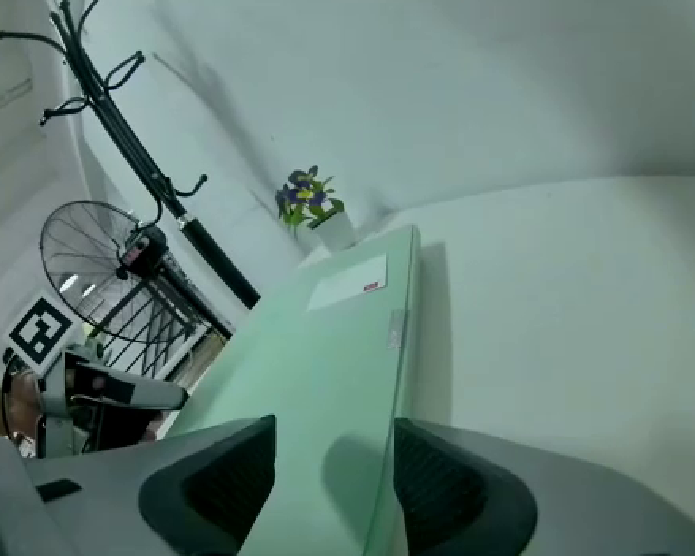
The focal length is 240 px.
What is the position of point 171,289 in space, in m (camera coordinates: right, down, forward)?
(-0.775, 0.033, 0.907)

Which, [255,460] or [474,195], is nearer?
[255,460]

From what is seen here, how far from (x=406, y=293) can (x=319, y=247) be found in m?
0.390

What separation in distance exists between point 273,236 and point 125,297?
9.507 ft

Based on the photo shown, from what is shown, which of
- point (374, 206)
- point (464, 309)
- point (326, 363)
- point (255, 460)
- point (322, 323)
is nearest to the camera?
point (255, 460)

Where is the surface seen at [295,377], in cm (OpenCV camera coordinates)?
(-3.3, 6.2, 13.8)

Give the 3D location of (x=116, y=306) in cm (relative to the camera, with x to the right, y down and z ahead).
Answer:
(-277.6, 26.6, 215.6)

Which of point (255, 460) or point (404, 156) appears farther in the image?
point (404, 156)

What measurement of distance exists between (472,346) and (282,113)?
0.526 meters

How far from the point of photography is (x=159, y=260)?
0.831 metres

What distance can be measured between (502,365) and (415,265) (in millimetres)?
99

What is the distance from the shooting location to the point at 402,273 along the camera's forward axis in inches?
7.23

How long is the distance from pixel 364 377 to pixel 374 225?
0.372 m

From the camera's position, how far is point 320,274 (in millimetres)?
232

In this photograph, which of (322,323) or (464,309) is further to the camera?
(464,309)

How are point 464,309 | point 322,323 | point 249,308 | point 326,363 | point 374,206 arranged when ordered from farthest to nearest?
point 249,308, point 374,206, point 464,309, point 322,323, point 326,363

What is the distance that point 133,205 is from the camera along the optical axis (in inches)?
46.96

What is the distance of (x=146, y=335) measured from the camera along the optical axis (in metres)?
2.741

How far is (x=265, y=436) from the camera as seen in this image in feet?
0.257

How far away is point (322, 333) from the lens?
15.4 centimetres

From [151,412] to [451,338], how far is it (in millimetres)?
290

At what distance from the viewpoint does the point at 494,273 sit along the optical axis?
208mm

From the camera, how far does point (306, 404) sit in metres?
0.122
